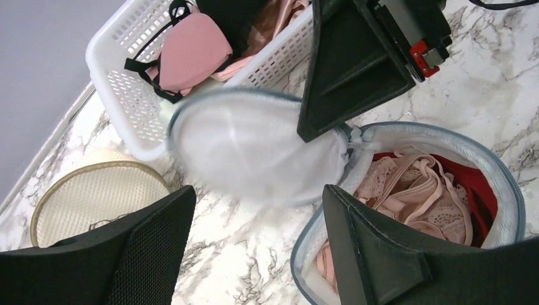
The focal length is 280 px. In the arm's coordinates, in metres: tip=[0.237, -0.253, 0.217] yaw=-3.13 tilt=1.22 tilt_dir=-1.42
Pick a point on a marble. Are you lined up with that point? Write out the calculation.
Marble: at (478, 100)
Going straight down, the gripper lands at: (310, 214)
Error right in the picture ≈ 0.182 m
Error up in the picture ≈ 0.126 m
Picture right, in the arm's axes = (cos(yaw), sin(yaw)) = (cos(-3.13), sin(-3.13)) = (-1.000, -0.012)
Picture up, in the arm's axes = (-sin(yaw), cos(yaw)) = (0.012, -1.000)
Move = error right × picture right + error up × picture up = 0.182 × (-1.000, -0.012) + 0.126 × (0.012, -1.000) = (-0.180, -0.128) m
Target = tip + move = (0.237, -0.253) + (-0.180, -0.128) = (0.057, -0.381) m
Length of the move = √((-0.180)² + (-0.128)²) = 0.221 m
Lined up (within 0.02 m)? 0.221 ≥ 0.02, so no
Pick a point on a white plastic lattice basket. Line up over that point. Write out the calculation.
White plastic lattice basket: at (129, 98)
Going straight down, the gripper lands at: (310, 214)
Error right in the picture ≈ -0.259 m
Error up in the picture ≈ 0.177 m
Picture right, in the arm's axes = (cos(yaw), sin(yaw)) = (cos(-3.13), sin(-3.13)) = (-1.000, -0.012)
Picture up, in the arm's axes = (-sin(yaw), cos(yaw)) = (0.012, -1.000)
Move = error right × picture right + error up × picture up = -0.259 × (-1.000, -0.012) + 0.177 × (0.012, -1.000) = (0.261, -0.174) m
Target = tip + move = (0.237, -0.253) + (0.261, -0.174) = (0.498, -0.427) m
Length of the move = √(0.261² + (-0.174)²) = 0.314 m
Lined up already (within 0.02 m)? 0.314 ≥ 0.02, so no
